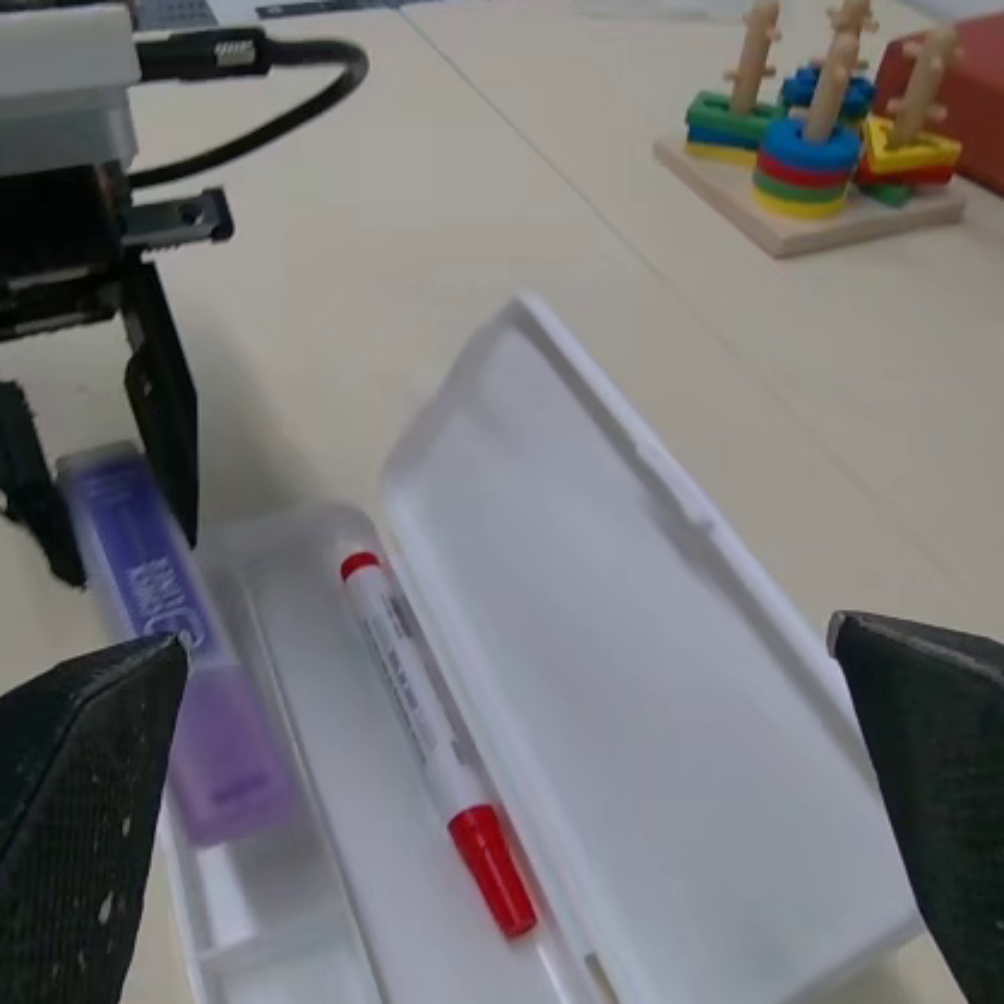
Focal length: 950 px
how long the lid @ [659, 716] in real life
(1) 24.6 inches (2) 13.9 inches (3) 43.5 inches (4) 7.9 inches
-> 4
Which of these is closer to the viewer: the red marker @ [455, 784] or the lid @ [659, 716]?
(1) the lid (2) the red marker
-> 1
